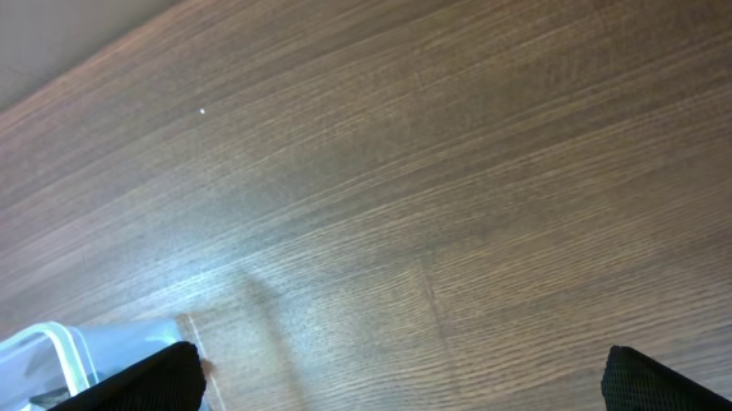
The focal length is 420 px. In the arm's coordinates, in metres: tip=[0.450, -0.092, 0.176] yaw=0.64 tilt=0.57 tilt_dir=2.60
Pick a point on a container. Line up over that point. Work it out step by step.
Container: at (35, 378)
Where the gripper would land: (469, 290)
Gap right in the image: about -0.364 m
Gap up in the image: about -0.085 m
Image right, in the arm's axes = (cos(yaw), sin(yaw)) = (cos(0.64), sin(0.64)) = (0.802, 0.597)
Image up, in the arm's axes = (-sin(yaw), cos(yaw)) = (-0.597, 0.802)
Move = gap right * image right + gap up * image up = -0.364 * (0.802, 0.597) + (-0.085) * (-0.597, 0.802) = (-0.241, -0.285) m
Target = tip + move = (0.450, -0.092) + (-0.241, -0.285) = (0.209, -0.377) m
Length of the move = sqrt((-0.241)^2 + (-0.285)^2) = 0.373 m
Lined up before moving (within 0.02 m)? 0.373 >= 0.02, so no
